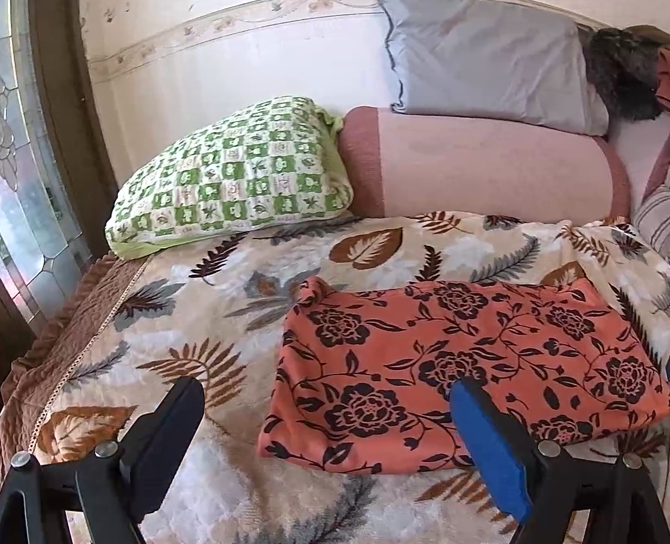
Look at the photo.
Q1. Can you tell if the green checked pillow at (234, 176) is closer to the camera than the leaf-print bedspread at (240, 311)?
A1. no

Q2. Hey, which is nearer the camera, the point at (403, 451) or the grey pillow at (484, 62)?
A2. point at (403, 451)

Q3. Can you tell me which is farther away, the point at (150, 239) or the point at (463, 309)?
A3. point at (150, 239)

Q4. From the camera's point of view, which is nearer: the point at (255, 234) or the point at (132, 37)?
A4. point at (255, 234)

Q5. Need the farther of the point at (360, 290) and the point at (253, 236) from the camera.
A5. point at (253, 236)

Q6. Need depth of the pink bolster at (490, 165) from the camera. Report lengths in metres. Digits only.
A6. 0.675

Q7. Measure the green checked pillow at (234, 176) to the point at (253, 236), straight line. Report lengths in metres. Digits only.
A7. 0.125

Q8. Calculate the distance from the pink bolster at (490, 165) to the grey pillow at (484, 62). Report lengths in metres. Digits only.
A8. 0.293

